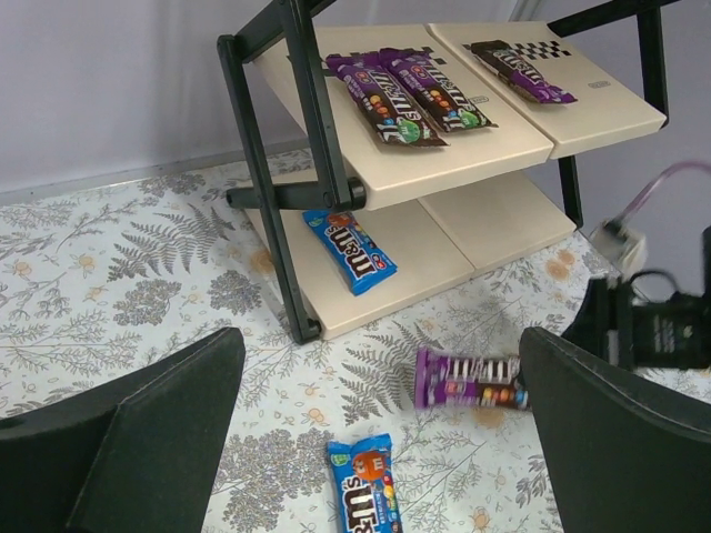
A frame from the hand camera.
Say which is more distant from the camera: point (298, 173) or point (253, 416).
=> point (298, 173)
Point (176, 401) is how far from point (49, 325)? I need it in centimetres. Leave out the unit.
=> 46.6
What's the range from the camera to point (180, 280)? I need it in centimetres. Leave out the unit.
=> 55.3
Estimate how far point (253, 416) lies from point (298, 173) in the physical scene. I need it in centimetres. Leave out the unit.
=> 33.8
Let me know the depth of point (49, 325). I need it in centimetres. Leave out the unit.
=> 48.8
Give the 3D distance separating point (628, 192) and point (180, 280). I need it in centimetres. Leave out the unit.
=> 69.5
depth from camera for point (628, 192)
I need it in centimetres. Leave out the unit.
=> 76.0
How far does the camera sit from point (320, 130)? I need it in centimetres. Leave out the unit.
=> 35.9
